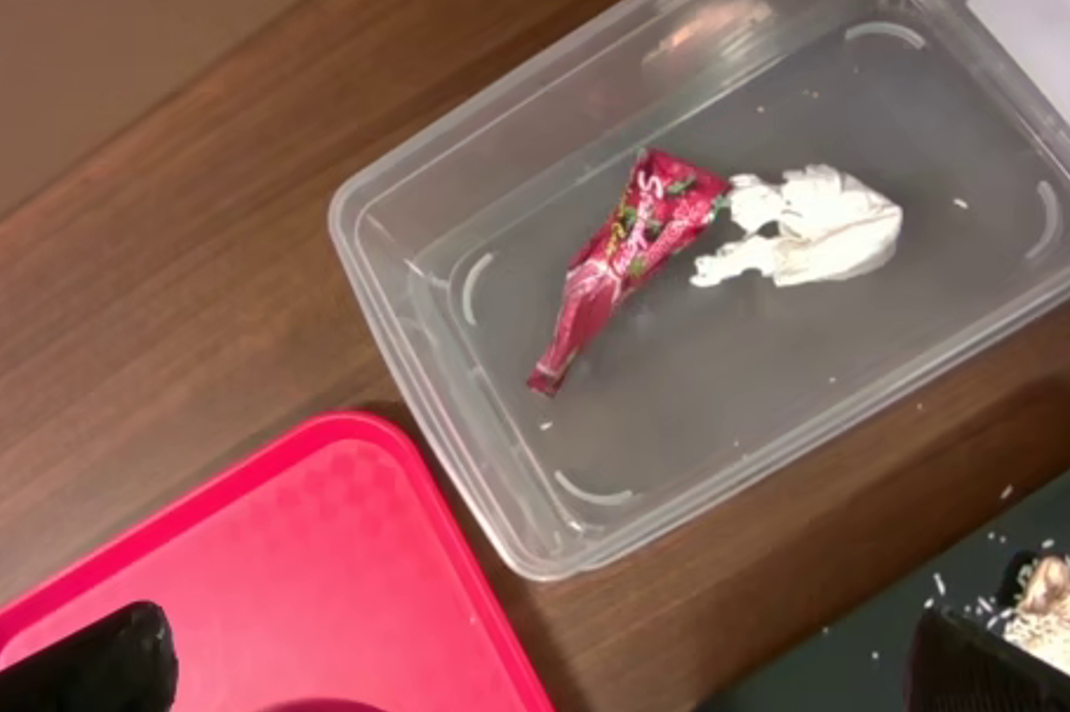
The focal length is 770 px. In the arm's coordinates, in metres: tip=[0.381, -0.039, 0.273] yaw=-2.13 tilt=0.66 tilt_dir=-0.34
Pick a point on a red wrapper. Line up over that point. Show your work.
Red wrapper: at (669, 203)
Spot straight below the gripper: (639, 557)
Gap right in the picture ≈ 0.019 m
Gap up in the picture ≈ 0.169 m
Picture right, in the arm's axes = (cos(yaw), sin(yaw)) = (cos(-2.13), sin(-2.13)) = (-0.531, -0.848)
Picture up, in the arm's axes = (-sin(yaw), cos(yaw)) = (0.848, -0.531)
Move = gap right × picture right + gap up × picture up = 0.019 × (-0.531, -0.848) + 0.169 × (0.848, -0.531) = (0.133, -0.106) m
Target = tip + move = (0.381, -0.039) + (0.133, -0.106) = (0.514, -0.145) m
Length of the move = √(0.133² + (-0.106)²) = 0.170 m
Already lined up (within 0.02 m)? 0.170 ≥ 0.02, so no
